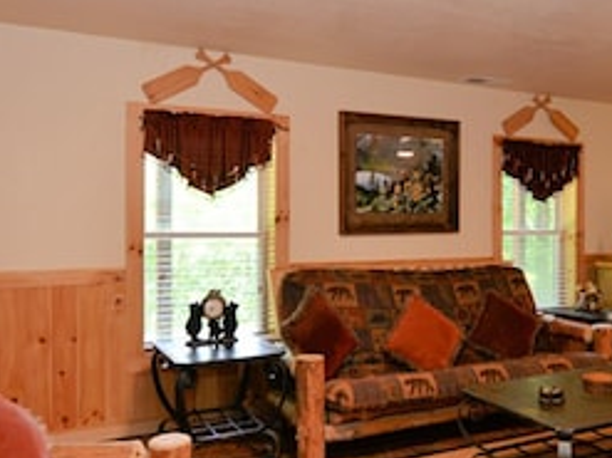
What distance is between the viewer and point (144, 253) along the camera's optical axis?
4122mm

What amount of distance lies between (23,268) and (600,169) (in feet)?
15.4

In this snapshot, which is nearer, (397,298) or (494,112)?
(397,298)

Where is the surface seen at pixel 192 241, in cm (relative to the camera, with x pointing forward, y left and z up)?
(426, 70, -8)

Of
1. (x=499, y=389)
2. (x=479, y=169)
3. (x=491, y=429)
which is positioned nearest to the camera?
(x=499, y=389)

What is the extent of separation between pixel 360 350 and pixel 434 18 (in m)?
2.02

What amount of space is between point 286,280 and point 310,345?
551 millimetres

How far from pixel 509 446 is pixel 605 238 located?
330 centimetres

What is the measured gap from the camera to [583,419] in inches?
100

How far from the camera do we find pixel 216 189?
415 cm

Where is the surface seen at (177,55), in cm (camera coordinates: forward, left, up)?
(414, 77, 109)

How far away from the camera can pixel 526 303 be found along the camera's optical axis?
14.7ft

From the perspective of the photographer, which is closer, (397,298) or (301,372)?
(301,372)

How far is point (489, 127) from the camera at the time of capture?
5.06m

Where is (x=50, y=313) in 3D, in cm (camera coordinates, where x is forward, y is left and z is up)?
(391, 143, -48)

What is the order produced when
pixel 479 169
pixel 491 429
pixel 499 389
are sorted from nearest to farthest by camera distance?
pixel 499 389 → pixel 491 429 → pixel 479 169

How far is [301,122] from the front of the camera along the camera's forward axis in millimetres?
4443

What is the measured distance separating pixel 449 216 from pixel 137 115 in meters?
2.39

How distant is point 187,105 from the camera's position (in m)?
4.17

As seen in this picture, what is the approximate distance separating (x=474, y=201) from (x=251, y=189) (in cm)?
183

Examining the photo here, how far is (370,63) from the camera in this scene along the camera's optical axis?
173 inches

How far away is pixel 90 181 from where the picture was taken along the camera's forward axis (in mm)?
3992

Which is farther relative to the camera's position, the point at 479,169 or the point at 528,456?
the point at 479,169
